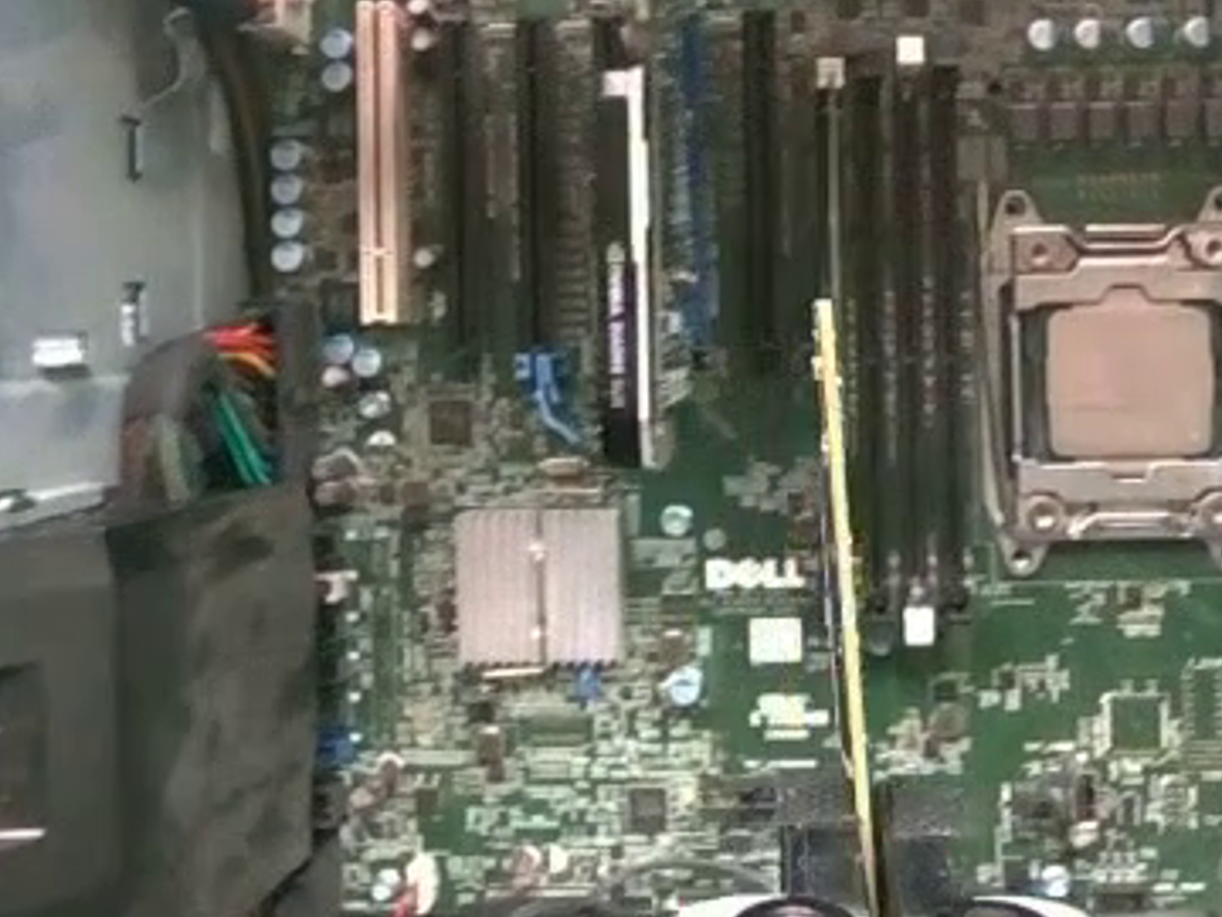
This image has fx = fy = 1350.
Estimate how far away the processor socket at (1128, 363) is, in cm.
35.8
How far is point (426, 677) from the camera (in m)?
0.37
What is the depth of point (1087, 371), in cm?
35.6
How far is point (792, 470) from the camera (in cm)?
36.6
